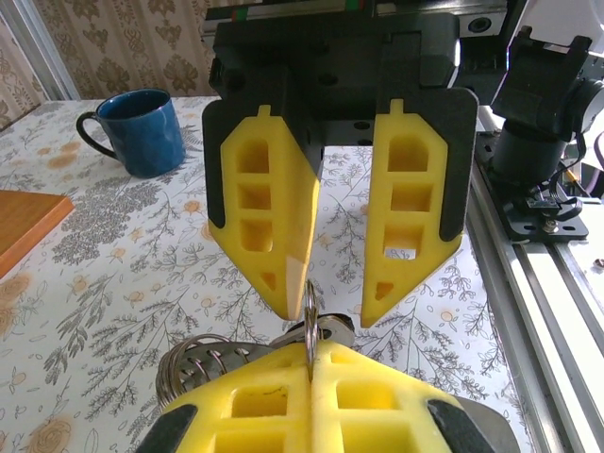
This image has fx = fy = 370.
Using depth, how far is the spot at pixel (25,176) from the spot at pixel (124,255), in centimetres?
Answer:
Around 25.7 cm.
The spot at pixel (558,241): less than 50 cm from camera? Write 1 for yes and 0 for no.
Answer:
1
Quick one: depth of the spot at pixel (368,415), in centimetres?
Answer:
Looks like 6.0 cm.
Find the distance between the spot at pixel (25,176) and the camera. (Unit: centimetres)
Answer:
I'd say 50.1 cm.
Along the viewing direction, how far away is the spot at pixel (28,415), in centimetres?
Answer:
That's 25.9 cm.
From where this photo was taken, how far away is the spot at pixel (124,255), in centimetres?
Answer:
Somewhere near 37.3 cm.
